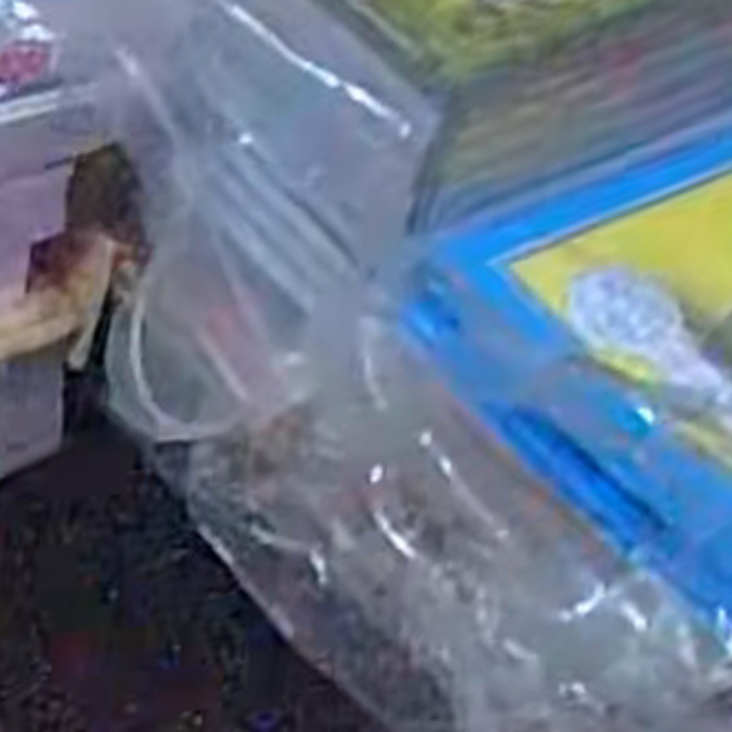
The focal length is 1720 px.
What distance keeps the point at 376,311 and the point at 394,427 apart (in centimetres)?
3.6

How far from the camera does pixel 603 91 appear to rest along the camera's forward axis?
566mm

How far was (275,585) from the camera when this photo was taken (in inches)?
21.48

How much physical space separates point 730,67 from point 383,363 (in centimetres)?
17.6

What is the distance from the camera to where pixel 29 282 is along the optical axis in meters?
0.619

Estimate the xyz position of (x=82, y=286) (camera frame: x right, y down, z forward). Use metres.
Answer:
(-0.102, -0.029, 0.617)

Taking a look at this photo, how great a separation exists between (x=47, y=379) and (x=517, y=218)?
185mm

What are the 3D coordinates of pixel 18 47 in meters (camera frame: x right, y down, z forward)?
(-0.109, -0.100, 0.540)

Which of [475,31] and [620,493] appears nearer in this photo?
[620,493]

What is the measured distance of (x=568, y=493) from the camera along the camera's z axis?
0.490 m

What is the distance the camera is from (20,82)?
1.766 ft

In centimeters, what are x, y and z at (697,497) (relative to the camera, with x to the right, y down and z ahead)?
(9.0, 3.6, 47.8)

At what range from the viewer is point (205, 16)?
20.46 inches

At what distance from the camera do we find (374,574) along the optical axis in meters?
0.534

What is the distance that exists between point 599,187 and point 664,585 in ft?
0.520

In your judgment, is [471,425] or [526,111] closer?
[471,425]

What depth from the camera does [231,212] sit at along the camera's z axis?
57.3 cm

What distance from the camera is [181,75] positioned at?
54.4 centimetres

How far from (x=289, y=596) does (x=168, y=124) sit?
157 millimetres

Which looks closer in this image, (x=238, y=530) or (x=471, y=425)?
(x=471, y=425)

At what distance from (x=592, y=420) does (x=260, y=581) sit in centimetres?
12.9
